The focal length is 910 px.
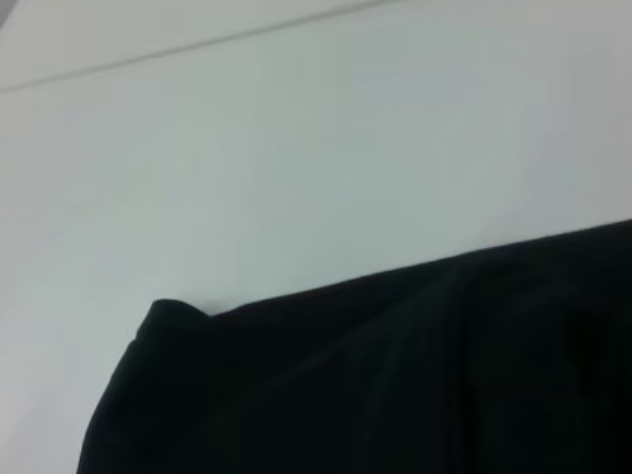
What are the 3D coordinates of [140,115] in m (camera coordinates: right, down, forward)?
(-0.101, -0.070, 0.525)

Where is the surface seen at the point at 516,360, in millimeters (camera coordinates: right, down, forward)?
(59, 37, 272)

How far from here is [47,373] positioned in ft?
1.423

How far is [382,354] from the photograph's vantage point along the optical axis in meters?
0.303

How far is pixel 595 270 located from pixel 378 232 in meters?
0.094

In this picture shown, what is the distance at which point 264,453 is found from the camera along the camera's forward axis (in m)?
0.309

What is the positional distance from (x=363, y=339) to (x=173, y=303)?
10.5cm

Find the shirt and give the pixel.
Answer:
[453, 473]

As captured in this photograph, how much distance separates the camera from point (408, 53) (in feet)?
1.320

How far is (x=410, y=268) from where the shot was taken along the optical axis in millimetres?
326

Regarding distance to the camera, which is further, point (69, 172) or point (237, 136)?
point (69, 172)

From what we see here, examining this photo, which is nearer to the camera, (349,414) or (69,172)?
(349,414)

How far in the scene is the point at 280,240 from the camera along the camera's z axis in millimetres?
384

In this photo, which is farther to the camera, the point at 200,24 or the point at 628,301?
the point at 200,24

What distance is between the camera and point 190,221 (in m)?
0.432

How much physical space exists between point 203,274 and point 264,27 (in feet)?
0.519

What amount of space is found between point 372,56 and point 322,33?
4.6 centimetres

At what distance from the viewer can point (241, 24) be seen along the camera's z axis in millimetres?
510
